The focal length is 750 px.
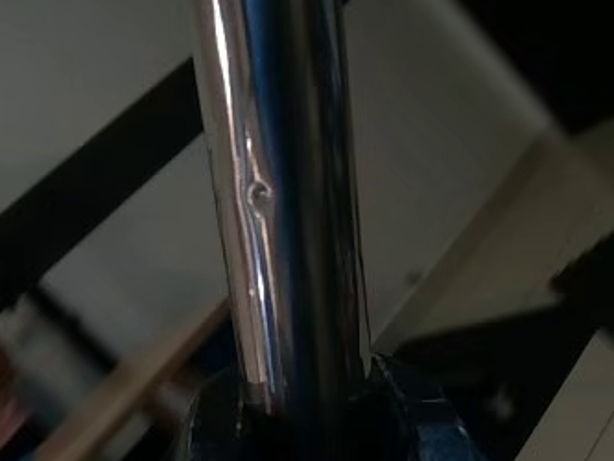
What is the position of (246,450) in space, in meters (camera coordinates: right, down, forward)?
(-0.007, 0.024, 0.080)

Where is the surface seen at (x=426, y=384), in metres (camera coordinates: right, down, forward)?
(0.014, 0.018, 0.088)

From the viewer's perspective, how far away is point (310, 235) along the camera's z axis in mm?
82

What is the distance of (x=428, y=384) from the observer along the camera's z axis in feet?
0.288

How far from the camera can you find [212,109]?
0.084 metres

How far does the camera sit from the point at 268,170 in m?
0.082

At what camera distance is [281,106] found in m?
0.081

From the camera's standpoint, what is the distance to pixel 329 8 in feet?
0.269

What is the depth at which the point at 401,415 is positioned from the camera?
0.268 ft

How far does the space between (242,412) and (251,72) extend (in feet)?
0.126

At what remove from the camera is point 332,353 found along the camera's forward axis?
8.5 centimetres

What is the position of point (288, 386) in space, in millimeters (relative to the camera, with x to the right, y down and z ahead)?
(-2, 18, 85)

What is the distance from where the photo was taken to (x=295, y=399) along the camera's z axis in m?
0.085

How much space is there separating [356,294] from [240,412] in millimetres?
19
